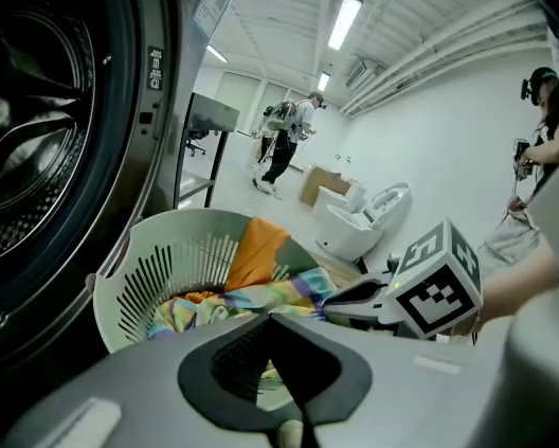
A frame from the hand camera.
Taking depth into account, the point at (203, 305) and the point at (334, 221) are 1.40 metres apart.
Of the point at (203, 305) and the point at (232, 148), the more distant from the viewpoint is the point at (232, 148).
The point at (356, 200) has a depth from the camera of 2.12 metres.
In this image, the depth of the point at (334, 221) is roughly 1.52 metres.
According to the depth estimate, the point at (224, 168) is 2.54 metres from the camera.
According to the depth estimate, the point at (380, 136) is 2.34 metres from the camera.
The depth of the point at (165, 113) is 0.18 metres.
